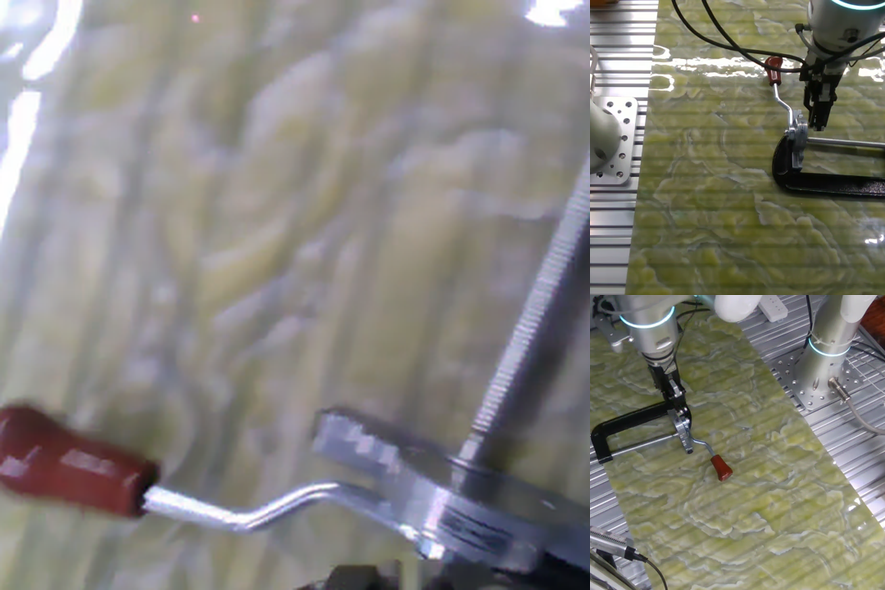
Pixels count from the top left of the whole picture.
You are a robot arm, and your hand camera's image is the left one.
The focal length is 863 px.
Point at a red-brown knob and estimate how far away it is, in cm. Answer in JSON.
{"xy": [58, 462], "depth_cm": 38.3}
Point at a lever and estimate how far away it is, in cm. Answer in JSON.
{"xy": [180, 504], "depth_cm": 39.7}
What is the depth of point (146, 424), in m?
0.433
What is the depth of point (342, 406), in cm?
42.4
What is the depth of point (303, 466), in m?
0.429
